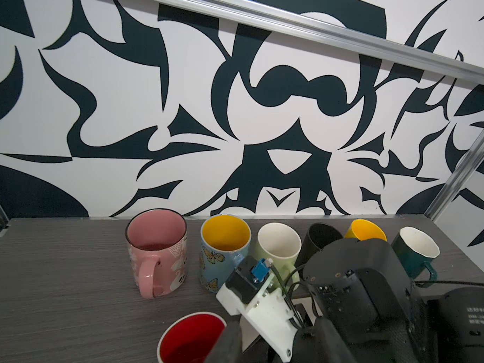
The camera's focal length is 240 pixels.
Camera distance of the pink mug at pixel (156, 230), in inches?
15.9 in.

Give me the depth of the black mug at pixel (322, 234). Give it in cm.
51.8 cm.

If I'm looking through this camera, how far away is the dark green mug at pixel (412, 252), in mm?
490 mm.

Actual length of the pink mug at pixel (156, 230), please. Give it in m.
0.136 m.

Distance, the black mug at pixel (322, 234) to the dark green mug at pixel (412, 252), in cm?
18.4 cm.

